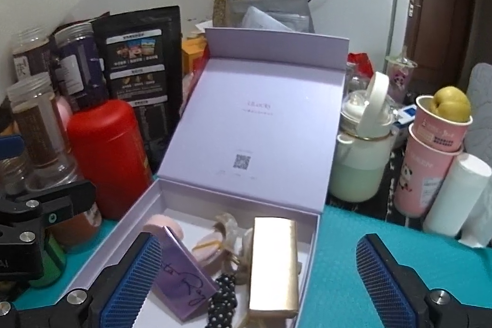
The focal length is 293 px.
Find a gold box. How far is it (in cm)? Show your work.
Pixel: (275, 265)
Opposite edges: (251, 267), (297, 267)
Size in pixels = 297 − 251 = 46 px
True size ≈ 4.3 cm
Depth = focal length × true size / size in pixels = 293 × 4.3 / 46 = 27.4 cm
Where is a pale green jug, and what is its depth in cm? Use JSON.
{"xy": [360, 162], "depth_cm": 38.9}
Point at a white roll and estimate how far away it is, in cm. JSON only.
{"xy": [457, 193], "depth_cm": 33.1}
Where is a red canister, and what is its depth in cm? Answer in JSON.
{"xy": [109, 155], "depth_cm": 34.0}
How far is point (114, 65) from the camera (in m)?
0.390
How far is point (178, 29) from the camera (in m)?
0.398
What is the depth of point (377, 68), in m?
0.933
